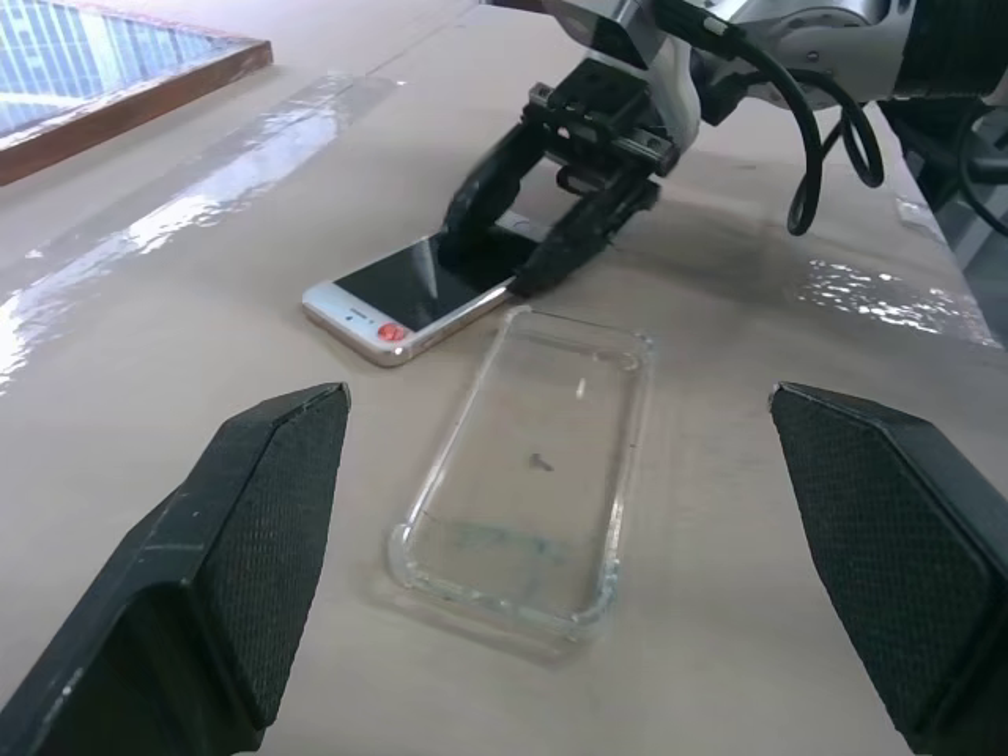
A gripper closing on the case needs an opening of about 6 cm.
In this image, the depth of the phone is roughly 24 cm.
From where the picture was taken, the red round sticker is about 23 cm away.
